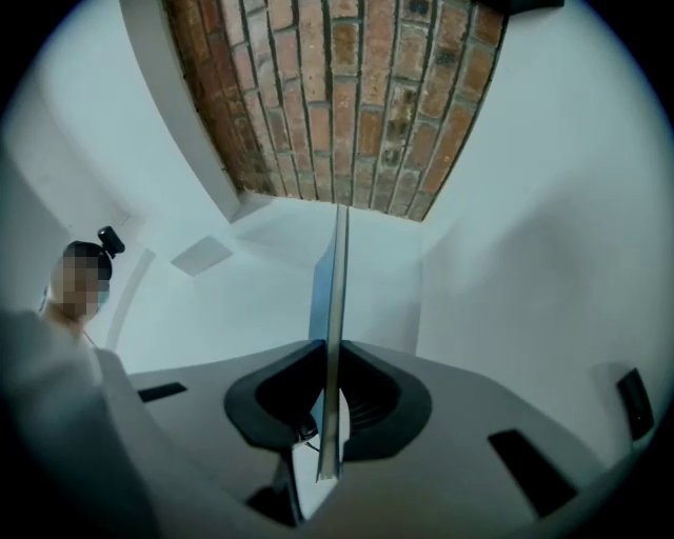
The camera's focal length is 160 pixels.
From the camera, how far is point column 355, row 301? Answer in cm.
Somewhere near 39.7 centimeters.

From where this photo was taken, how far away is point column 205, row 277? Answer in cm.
Somewhere near 59.1 centimeters.

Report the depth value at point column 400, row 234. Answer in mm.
459 millimeters from the camera.

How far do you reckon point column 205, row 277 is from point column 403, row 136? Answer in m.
The distance is about 0.857 meters.

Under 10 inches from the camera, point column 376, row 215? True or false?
False.

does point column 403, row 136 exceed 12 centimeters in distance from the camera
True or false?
True.

